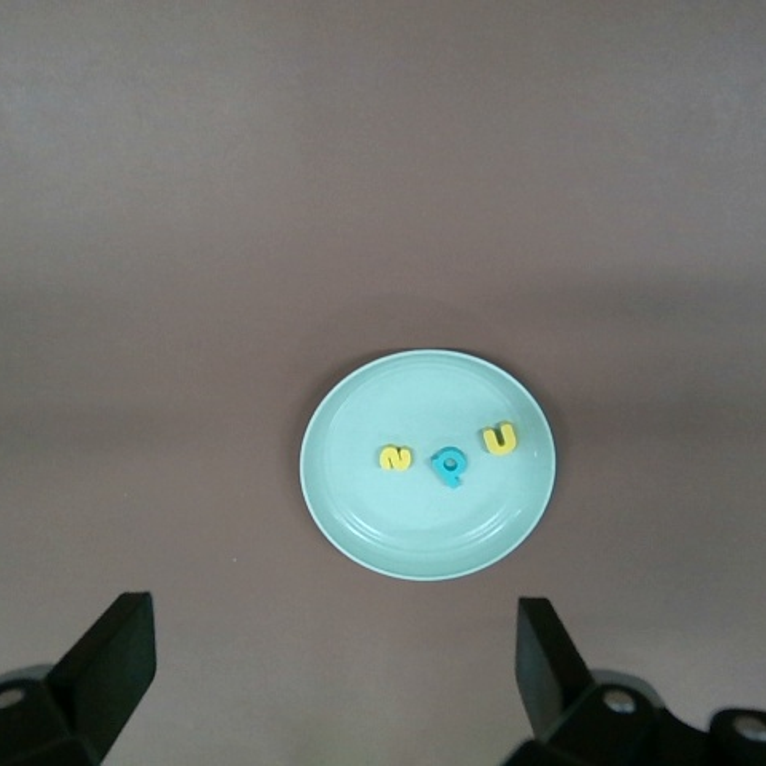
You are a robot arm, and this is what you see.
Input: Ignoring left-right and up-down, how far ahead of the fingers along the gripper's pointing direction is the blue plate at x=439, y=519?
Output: ~344 millimetres
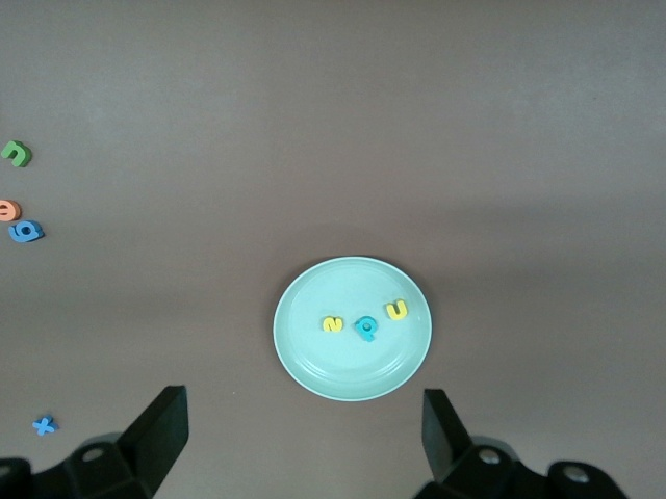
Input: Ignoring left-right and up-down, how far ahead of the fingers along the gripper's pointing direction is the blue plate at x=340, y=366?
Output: ~361 millimetres
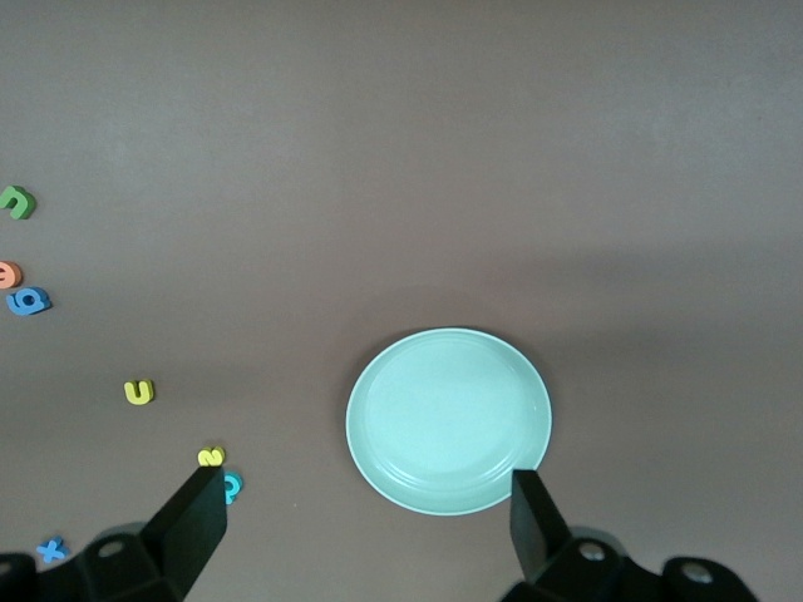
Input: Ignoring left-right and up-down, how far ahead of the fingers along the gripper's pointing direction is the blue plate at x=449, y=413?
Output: ~315 millimetres
